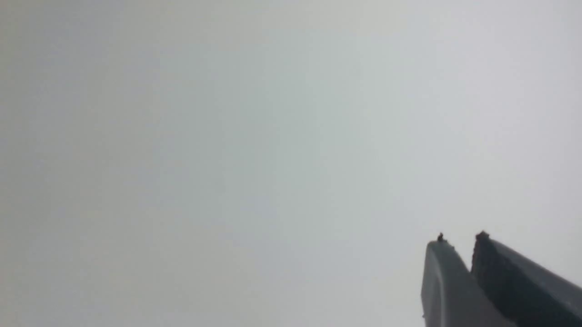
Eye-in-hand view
depth of point x=298, y=43
Answer in centimetres. Point x=298, y=43 sits about 42.3 centimetres away.
What's the depth of point x=223, y=211 in this frame in centimetres? Looks like 45.0 centimetres.
How far does point x=203, y=288 lie from the point of view of this shot in centimetres? That's 45.8 centimetres.
Between point x=407, y=255 and point x=55, y=53, what's the distance in centimetres? Best guess: 42.6 centimetres.
Straight-line distance, point x=101, y=300 to point x=298, y=43 in centimetres? That's roughly 35.3 centimetres.
Work out how far point x=203, y=288 is from point x=223, y=211. Answer in centimetres. roughly 9.0 centimetres
Taking 20 centimetres as the threshold, is point x=407, y=255 beyond it from the camera? Write 1 for yes and 0 for no. 1
